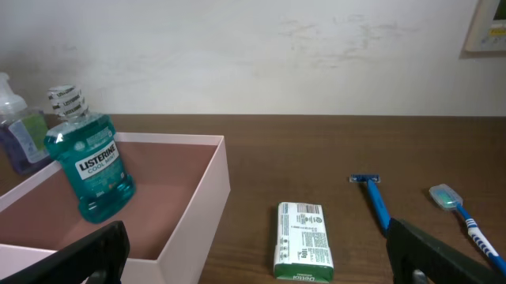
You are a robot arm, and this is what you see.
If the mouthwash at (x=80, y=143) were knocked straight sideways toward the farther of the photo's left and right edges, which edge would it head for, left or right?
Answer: right
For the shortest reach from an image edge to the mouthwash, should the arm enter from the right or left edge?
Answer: left
